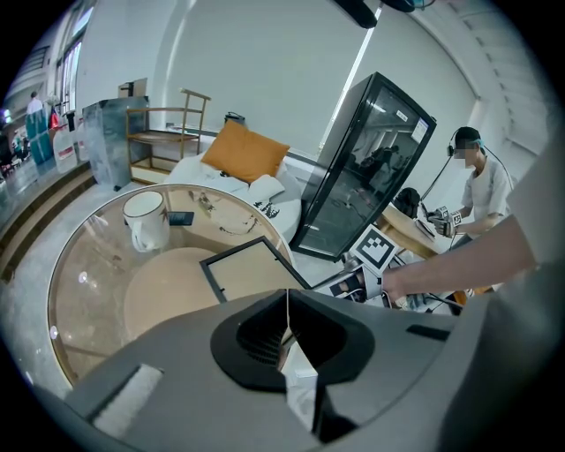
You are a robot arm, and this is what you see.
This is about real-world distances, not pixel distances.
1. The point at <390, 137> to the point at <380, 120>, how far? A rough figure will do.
87 mm.
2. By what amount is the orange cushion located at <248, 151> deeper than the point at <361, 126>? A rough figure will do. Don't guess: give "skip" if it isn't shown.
420 mm.
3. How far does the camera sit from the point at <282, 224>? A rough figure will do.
726 mm.
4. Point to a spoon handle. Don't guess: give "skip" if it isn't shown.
skip
